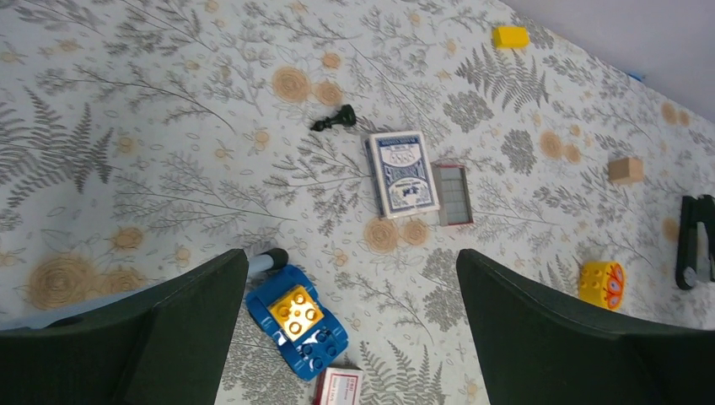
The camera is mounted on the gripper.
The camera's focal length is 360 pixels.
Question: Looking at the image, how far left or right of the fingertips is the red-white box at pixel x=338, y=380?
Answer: left 17 mm

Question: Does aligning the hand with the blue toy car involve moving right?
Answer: no

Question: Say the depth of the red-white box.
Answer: 331 mm

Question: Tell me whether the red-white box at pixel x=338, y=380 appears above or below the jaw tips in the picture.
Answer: below

